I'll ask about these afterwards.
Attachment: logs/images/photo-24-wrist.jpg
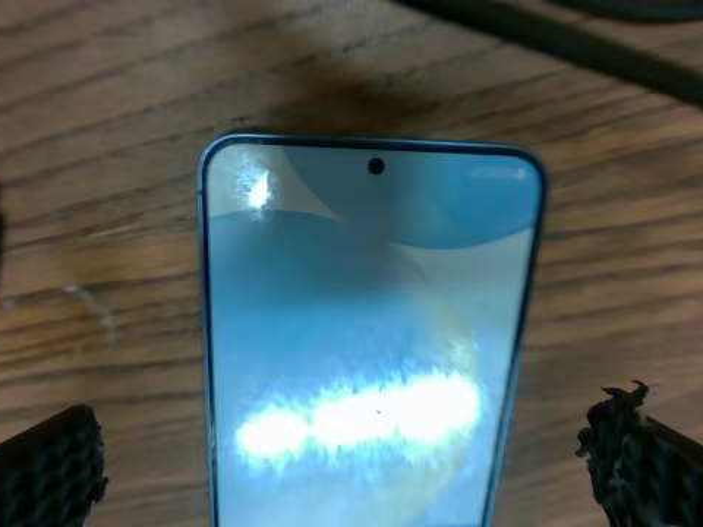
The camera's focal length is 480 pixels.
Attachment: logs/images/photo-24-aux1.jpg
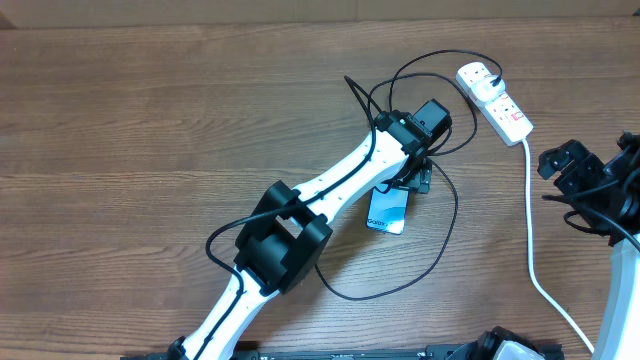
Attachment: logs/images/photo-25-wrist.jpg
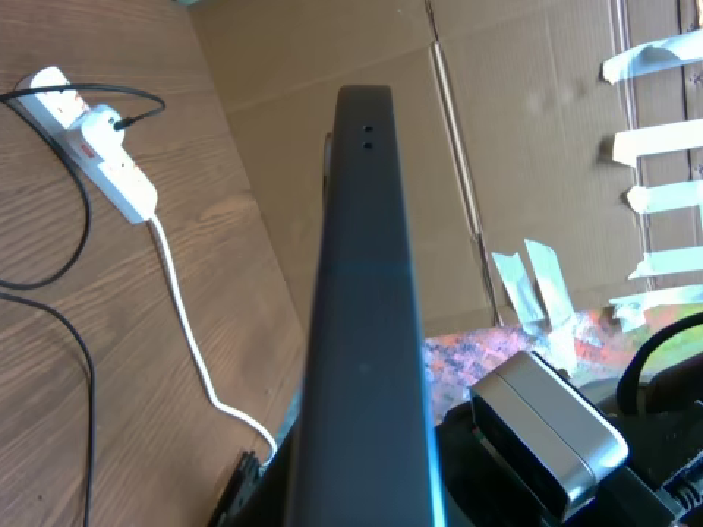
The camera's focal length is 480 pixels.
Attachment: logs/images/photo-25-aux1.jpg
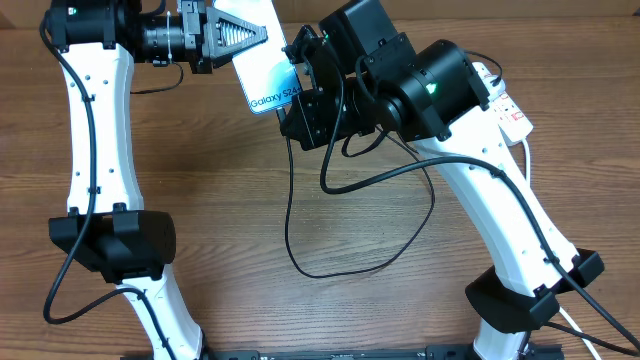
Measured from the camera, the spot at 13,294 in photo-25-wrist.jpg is 43.8 cm away.
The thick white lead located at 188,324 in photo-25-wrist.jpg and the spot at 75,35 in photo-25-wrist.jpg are 41.2 cm apart.
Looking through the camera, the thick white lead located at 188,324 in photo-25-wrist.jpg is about 69.0 cm away.
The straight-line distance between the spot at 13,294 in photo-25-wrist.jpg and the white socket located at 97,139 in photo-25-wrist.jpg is 19.0 cm.
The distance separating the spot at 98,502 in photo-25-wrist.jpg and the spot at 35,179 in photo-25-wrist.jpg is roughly 34.7 cm.
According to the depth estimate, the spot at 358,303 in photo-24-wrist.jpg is 11.0 cm from the camera.
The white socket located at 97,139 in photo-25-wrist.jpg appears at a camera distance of 51.8 cm.
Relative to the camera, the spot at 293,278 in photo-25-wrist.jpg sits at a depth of 108.8 cm.
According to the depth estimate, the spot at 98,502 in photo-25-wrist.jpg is 47.8 cm from the camera.
